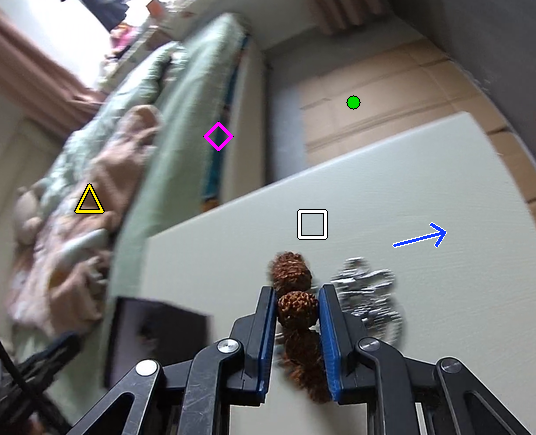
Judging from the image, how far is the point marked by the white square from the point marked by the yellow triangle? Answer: 49.6 cm
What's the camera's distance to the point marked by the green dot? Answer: 92.8 cm
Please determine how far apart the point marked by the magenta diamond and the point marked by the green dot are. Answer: 55.7 cm
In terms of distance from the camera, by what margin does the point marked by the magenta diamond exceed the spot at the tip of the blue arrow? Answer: 54.2 cm
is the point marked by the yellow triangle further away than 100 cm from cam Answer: Nope
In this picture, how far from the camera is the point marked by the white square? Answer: 23.3 cm
